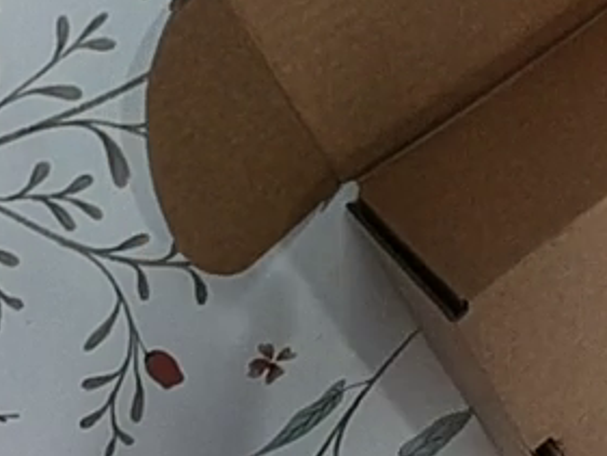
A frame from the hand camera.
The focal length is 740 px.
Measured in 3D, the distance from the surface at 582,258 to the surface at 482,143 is 41 mm.
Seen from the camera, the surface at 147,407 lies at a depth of 171 mm.
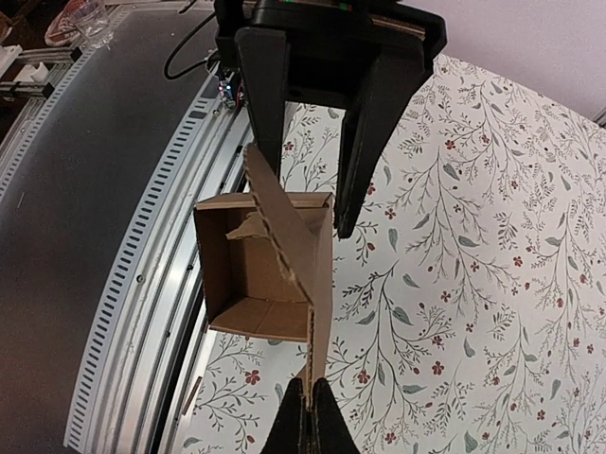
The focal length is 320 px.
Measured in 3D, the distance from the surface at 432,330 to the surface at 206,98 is 482 mm.
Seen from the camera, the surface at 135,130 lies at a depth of 467 mm.
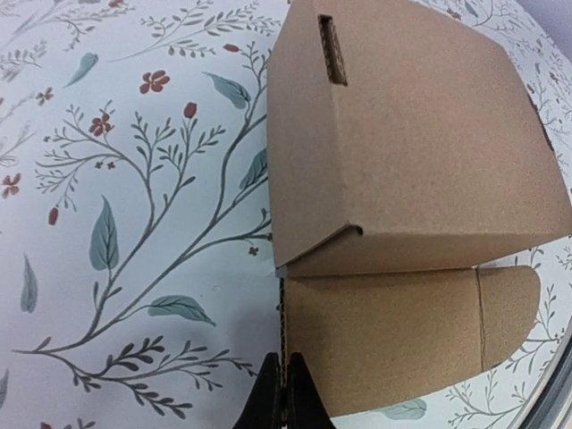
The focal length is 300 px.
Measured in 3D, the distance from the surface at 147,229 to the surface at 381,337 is 107 mm.
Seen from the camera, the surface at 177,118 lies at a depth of 136 mm.
